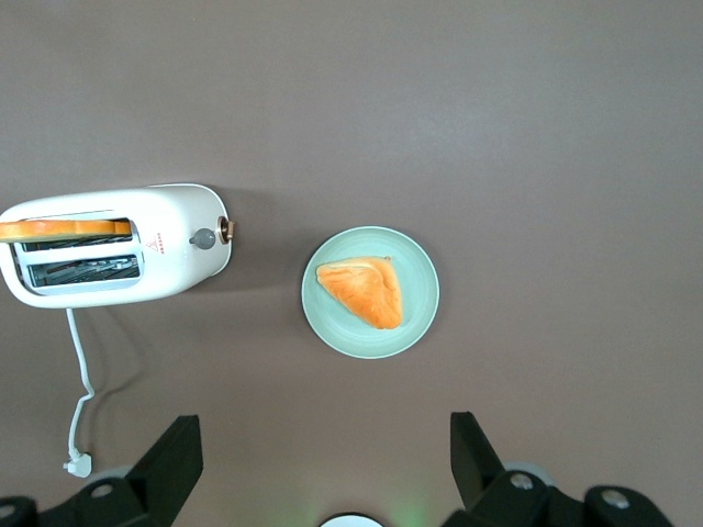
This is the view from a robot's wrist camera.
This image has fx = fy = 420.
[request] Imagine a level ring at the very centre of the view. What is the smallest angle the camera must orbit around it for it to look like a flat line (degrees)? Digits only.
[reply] 79
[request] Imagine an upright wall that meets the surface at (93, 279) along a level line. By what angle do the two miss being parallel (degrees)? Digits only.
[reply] 58
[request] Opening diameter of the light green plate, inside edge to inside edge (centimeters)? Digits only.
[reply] 18.8
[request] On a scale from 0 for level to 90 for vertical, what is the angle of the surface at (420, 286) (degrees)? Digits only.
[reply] 10
